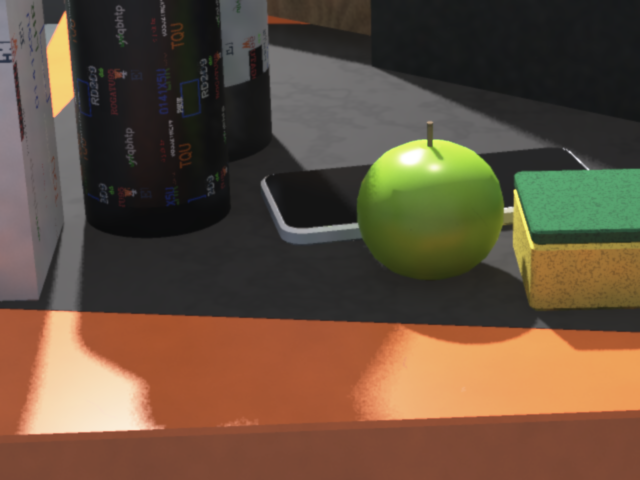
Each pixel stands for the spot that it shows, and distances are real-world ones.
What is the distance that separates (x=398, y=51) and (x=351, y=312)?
330 mm

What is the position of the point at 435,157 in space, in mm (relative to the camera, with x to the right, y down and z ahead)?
(46, -33, 616)

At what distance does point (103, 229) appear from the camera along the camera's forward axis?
696 mm

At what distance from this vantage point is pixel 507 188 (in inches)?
27.96

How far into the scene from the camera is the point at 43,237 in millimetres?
649

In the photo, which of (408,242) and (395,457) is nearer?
(395,457)

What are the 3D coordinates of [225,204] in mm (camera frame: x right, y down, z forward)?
(-44, -16, 708)

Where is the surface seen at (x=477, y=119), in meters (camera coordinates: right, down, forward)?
(0.085, -0.065, 0.829)

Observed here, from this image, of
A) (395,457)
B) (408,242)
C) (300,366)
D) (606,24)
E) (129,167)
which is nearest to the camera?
(395,457)

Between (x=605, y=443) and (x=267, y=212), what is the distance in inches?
9.12

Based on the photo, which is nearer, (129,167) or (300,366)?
(300,366)

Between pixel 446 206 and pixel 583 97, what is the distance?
0.256 meters

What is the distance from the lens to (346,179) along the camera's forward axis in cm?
72.7

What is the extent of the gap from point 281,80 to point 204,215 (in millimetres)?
228

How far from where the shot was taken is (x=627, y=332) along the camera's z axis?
23.21 inches

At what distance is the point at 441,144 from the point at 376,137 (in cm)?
18.2

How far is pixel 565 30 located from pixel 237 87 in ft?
0.618

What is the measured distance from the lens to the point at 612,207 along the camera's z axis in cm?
61.4

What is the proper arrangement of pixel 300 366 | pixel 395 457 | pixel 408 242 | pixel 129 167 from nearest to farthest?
pixel 395 457 < pixel 300 366 < pixel 408 242 < pixel 129 167

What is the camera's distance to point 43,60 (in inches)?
26.28

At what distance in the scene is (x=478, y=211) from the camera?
0.611 m

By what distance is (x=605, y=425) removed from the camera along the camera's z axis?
0.534 m

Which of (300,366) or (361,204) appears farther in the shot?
(361,204)
